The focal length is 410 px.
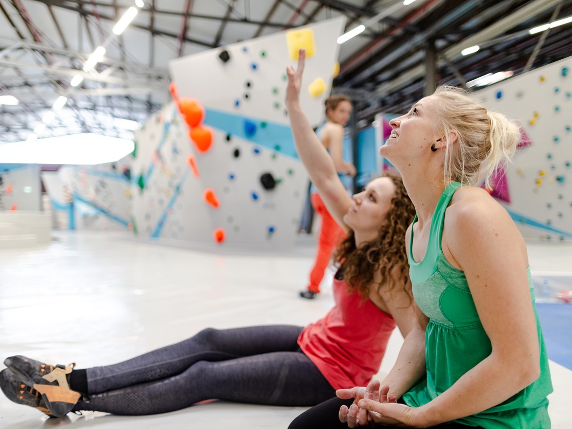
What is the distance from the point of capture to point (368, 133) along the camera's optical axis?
36.5ft

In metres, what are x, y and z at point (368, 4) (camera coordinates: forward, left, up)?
(7.38, -1.51, 3.81)

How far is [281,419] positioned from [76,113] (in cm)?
530

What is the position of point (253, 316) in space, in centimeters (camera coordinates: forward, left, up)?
(240, 19, -60)

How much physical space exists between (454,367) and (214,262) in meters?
4.19

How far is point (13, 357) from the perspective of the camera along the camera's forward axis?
1.11 m

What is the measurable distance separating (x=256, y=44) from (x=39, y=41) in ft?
8.79

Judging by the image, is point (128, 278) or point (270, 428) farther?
point (128, 278)

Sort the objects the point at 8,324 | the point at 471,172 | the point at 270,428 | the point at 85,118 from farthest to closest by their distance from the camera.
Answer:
the point at 85,118, the point at 8,324, the point at 270,428, the point at 471,172

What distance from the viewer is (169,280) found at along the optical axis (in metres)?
3.57

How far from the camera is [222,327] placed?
2.19 m

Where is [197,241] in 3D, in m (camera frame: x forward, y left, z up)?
(6.85, 1.49, -0.46)

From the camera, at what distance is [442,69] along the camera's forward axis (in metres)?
9.06

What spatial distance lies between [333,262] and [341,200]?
21 centimetres

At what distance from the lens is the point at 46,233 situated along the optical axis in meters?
7.08

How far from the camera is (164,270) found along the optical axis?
417 centimetres

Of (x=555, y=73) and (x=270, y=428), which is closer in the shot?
(x=270, y=428)

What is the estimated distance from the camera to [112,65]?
8134mm

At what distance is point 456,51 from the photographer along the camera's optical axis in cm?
814

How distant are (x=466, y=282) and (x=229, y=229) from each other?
559cm

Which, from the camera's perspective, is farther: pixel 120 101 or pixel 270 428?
pixel 120 101

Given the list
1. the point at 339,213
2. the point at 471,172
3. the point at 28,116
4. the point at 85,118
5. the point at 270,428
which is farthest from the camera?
the point at 85,118

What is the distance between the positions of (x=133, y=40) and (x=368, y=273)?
7874mm
